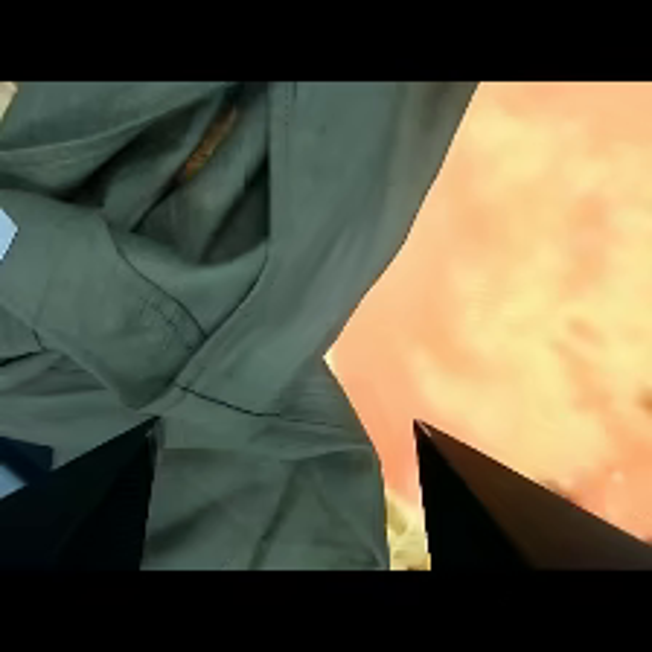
Q1. If you stretched a string from point 27,374 straight to point 589,237, how long would it be? Tell me briefly.
A1. That's roughly 22.3 cm.

Q2. Tell me which of point 27,374 and point 589,237 is more distant from the lens. Tell me briefly.
A2. Point 27,374 is the farther one.

Q3. Not the pixel distance, the real one: how far is point 298,309 from point 339,277? Tell me briefly.
A3. Roughly 1.9 cm in a straight line.

Q4. i need the depth for point 318,391
Tell me briefly.
A4. About 25.8 cm.

